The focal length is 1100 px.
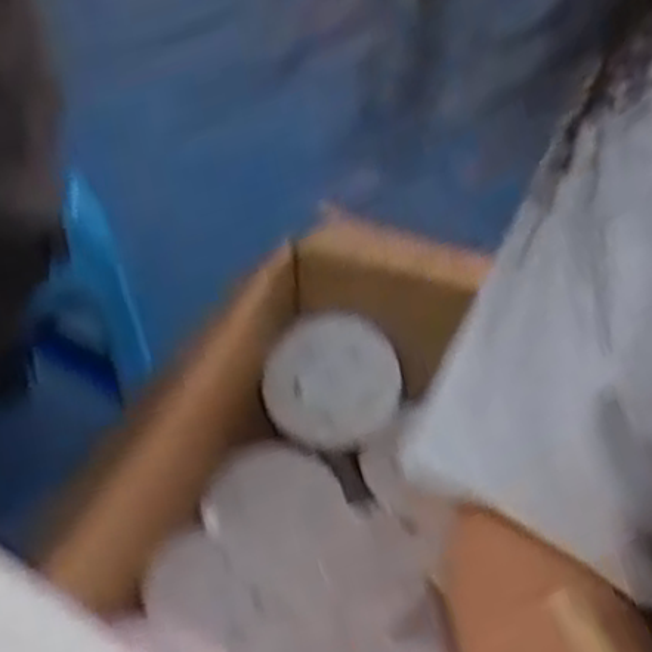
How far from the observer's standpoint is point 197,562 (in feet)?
3.026

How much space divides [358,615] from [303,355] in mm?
242

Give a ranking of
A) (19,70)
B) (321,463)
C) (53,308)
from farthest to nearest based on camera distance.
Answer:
(53,308) → (321,463) → (19,70)

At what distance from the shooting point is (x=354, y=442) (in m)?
1.041

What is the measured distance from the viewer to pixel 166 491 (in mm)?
948

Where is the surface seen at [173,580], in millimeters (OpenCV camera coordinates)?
(-126, 210, 902)

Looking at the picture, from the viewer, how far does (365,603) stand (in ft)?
3.146

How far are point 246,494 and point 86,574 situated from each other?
0.158 meters

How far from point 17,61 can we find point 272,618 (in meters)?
0.509

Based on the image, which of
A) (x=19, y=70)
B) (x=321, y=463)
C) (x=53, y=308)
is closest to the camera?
(x=19, y=70)

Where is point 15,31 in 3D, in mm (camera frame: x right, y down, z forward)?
(-245, -232, 886)

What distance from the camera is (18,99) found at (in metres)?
0.945

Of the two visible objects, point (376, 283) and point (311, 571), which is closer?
point (311, 571)

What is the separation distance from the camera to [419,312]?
1.059 m

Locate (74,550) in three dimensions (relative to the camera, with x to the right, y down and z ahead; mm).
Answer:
(-207, 185, 902)

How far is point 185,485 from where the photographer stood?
3.178 ft

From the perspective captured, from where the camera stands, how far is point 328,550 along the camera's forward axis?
952 mm

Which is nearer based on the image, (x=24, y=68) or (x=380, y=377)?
(x=24, y=68)

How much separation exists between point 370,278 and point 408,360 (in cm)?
9.2

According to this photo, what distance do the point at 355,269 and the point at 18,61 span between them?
1.130 feet

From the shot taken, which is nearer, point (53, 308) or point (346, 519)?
point (346, 519)

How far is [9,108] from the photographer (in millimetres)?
941

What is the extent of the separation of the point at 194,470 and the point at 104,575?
4.66 inches
